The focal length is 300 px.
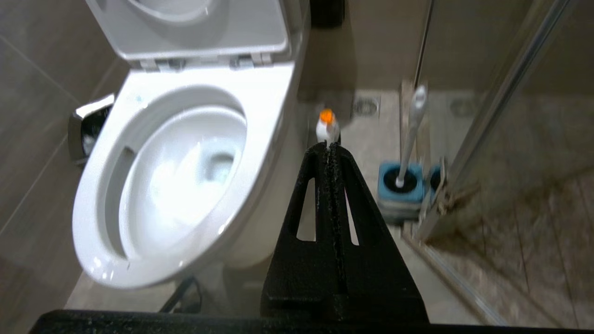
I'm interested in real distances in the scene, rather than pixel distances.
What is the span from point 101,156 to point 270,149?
35.4 cm

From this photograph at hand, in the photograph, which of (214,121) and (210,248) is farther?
(214,121)

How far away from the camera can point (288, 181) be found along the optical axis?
0.853 meters

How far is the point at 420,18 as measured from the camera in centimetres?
83.0

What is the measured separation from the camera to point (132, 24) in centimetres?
61.9

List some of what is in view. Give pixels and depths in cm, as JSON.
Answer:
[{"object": "bottle", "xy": [328, 125], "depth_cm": 72.7}]

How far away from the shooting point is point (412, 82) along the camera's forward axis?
101.6 centimetres

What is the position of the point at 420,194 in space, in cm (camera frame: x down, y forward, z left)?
(6.6, 69.3, -28.8)

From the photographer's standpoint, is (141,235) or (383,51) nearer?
(141,235)

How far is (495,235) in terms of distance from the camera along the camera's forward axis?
77.2cm

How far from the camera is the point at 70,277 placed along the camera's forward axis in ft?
3.011

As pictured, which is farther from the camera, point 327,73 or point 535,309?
point 327,73

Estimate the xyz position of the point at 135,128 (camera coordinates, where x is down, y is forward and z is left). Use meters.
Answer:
(-0.083, 0.658, 0.360)

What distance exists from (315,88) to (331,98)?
76 mm

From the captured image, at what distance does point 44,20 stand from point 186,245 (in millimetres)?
807

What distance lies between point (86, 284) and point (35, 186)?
0.349m

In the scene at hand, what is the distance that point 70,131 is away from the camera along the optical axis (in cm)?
85.5

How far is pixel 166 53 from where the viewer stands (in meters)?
0.661
